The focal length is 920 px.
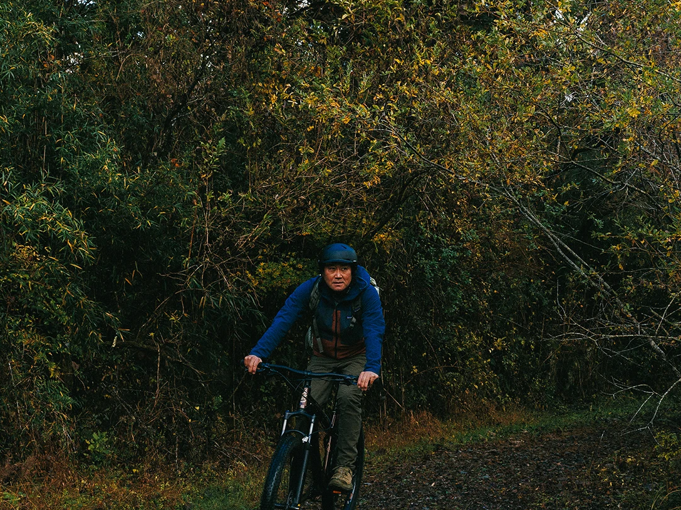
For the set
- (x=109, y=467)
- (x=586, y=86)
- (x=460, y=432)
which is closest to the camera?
(x=586, y=86)

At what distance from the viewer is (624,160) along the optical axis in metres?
5.95

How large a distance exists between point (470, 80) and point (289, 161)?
6.01 feet

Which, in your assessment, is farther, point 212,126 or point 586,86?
point 212,126

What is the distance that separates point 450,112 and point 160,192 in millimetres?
2608

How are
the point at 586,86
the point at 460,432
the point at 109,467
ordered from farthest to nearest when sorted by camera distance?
the point at 460,432
the point at 109,467
the point at 586,86

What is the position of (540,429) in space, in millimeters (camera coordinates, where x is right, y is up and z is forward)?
(2272, -1986, 10336)

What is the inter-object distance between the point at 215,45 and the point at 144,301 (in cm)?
250

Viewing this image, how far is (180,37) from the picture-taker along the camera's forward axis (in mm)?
8594

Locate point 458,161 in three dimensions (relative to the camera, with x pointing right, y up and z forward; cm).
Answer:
(90, 71, 695)

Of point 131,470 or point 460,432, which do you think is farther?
point 460,432

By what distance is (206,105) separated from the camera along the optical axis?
8.75 meters

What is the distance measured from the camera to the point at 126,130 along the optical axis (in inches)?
338

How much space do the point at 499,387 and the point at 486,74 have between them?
17.2ft

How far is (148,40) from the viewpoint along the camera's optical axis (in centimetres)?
860

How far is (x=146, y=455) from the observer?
8013 mm

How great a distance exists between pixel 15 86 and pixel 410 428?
16.8 feet

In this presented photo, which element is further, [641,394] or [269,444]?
[641,394]

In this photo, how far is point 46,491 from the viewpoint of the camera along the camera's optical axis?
704cm

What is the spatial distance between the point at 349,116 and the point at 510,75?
128 cm

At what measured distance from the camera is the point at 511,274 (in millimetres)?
11231

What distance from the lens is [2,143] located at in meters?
7.47

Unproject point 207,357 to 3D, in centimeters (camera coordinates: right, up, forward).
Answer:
(-123, -96, 878)
